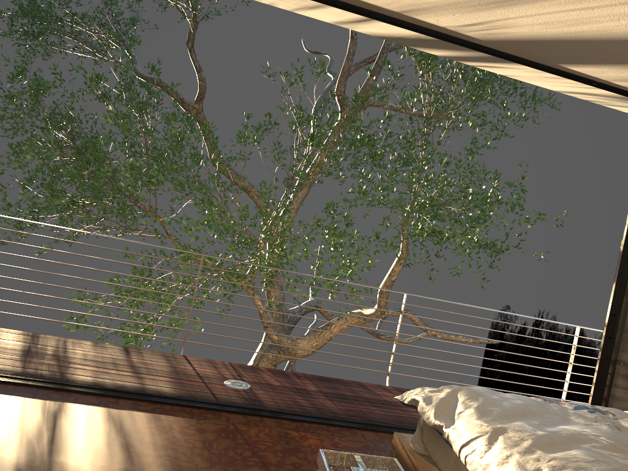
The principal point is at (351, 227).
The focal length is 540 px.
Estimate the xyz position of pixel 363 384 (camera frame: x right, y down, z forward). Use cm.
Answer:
(9, 125, 429)

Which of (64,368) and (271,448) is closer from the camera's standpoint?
(271,448)

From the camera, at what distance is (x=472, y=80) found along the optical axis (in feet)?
22.8

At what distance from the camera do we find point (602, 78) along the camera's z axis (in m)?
3.45

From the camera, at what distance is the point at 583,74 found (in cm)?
348

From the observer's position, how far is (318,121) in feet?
45.4

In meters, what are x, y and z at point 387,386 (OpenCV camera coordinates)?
(0.29, 1.29, 4.38)

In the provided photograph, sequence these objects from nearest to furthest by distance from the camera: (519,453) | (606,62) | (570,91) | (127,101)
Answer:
(519,453)
(606,62)
(570,91)
(127,101)

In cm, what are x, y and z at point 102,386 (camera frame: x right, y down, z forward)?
(-143, 91, 310)

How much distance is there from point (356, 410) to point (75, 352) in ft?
6.24

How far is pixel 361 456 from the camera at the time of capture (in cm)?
80

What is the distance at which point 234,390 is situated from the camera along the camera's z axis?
3.50 metres

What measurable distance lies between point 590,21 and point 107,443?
115 inches

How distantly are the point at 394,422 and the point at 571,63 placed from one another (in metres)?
2.52

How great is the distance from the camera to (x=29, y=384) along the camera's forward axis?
290 centimetres

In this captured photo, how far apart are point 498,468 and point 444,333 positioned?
10.1m

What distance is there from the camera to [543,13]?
2502 mm

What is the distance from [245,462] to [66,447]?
78 centimetres

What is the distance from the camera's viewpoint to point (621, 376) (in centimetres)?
371

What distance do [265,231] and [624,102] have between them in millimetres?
4421

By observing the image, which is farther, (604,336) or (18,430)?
(604,336)

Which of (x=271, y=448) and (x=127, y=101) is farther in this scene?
(x=127, y=101)

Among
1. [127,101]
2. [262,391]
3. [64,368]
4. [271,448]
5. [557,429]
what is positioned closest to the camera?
[557,429]
